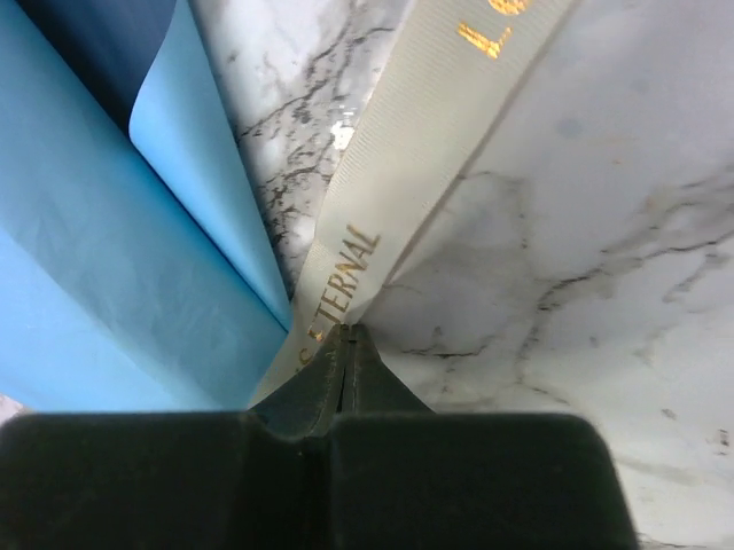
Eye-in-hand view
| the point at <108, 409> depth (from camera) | 0.141 meters |
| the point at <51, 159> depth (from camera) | 0.110 meters |
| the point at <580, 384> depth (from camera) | 0.124 meters |
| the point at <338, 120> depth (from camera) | 0.109 meters |
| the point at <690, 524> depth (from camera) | 0.137 meters |
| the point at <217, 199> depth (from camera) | 0.123 meters |
